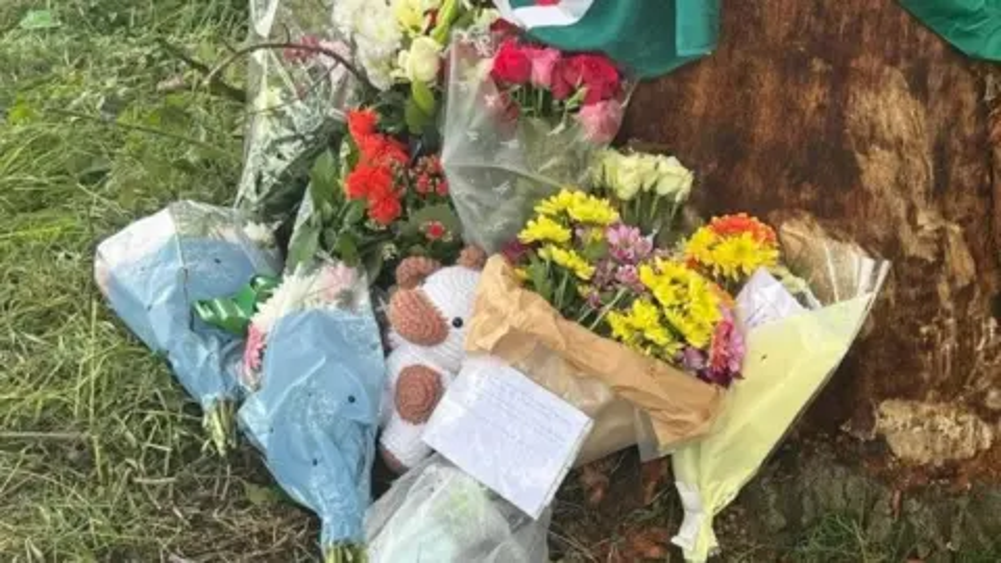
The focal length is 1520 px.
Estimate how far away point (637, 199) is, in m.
2.787
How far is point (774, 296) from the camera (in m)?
2.693
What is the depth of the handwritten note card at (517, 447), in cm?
264.8
